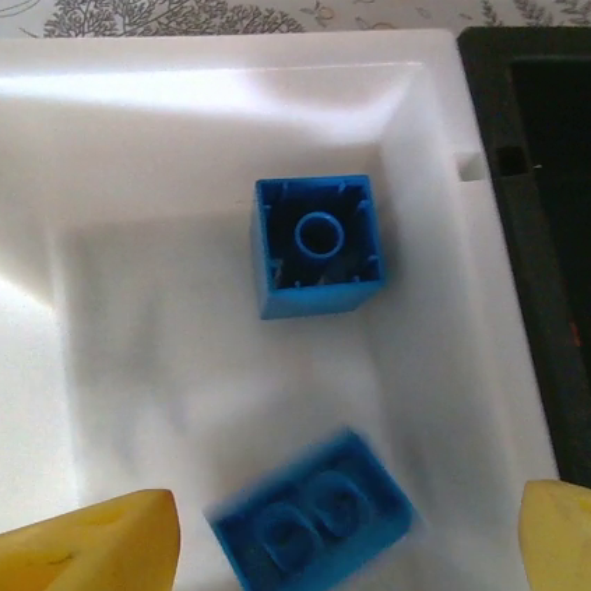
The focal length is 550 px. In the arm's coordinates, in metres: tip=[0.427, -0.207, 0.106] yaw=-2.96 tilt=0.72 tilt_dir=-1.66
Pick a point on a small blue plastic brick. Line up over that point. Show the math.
Small blue plastic brick: pixel (312, 544)
Spot straight below the gripper: (297, 487)
Gap right in the picture ≈ 0.005 m
Gap up in the picture ≈ -0.014 m
Picture right, in the arm's axes = (cos(yaw), sin(yaw)) = (cos(-2.96), sin(-2.96)) = (-0.984, -0.181)
Picture up, in the arm's axes = (-sin(yaw), cos(yaw)) = (0.181, -0.984)
Move = gap right × picture right + gap up × picture up = 0.005 × (-0.984, -0.181) + (-0.014) × (0.181, -0.984) = (-0.007, 0.013) m
New position = tip + move = (0.427, -0.207) + (-0.007, 0.013) = (0.420, -0.194) m
Length of the move = √((-0.007)² + 0.013²) = 0.015 m
Lined up to begin with (within 0.02 m)? 0.015 < 0.02, so yes
